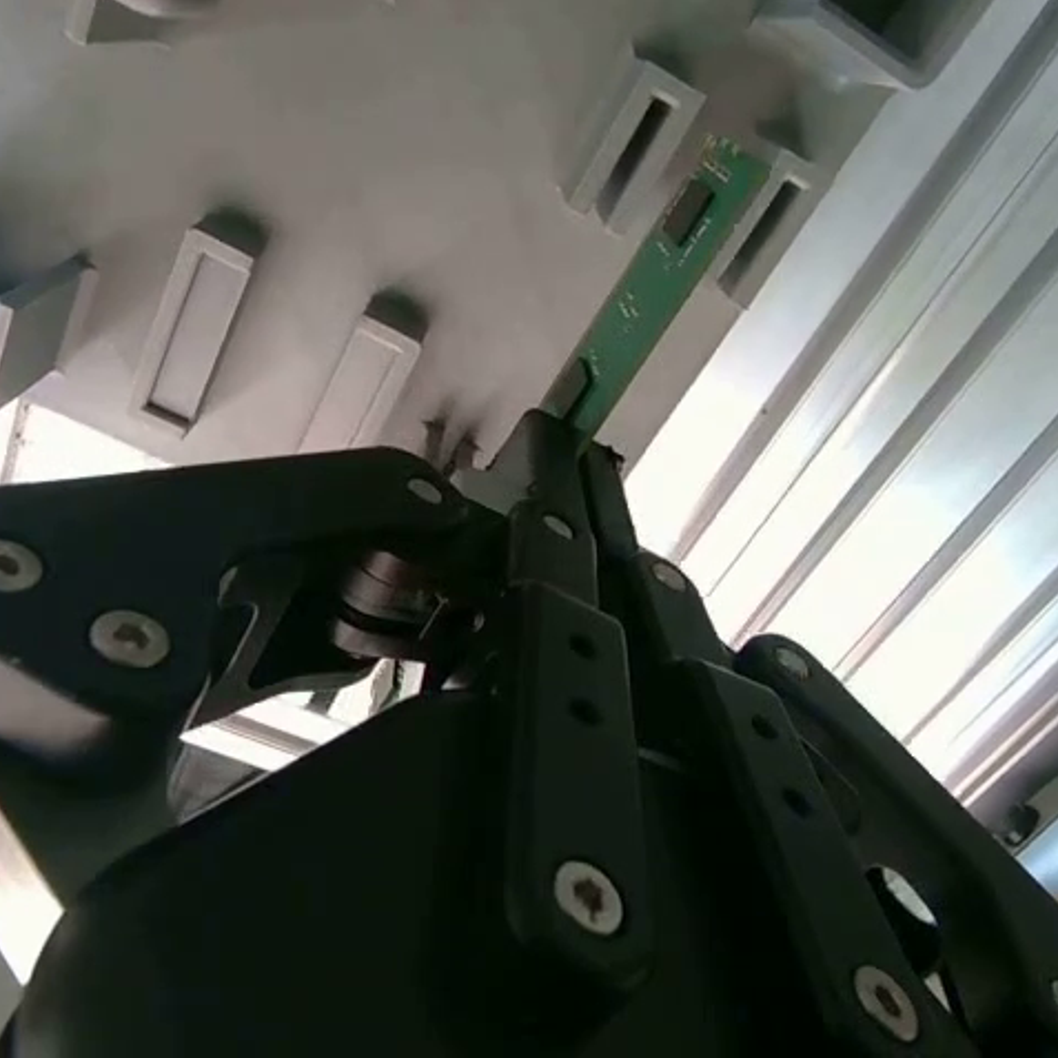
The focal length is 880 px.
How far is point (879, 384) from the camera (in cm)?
25.4
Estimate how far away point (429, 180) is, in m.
0.222
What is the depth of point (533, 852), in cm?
6.6
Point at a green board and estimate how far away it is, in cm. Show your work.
Pixel: (708, 205)
Edges: (571, 420), (741, 152)
Apparent size = √((741 - 571)² + (420 - 152)²) = 317 px
Real size ≈ 5.5 cm
Depth = focal length · real size / apparent size = 880 · 5.5 / 317 = 15.3 cm
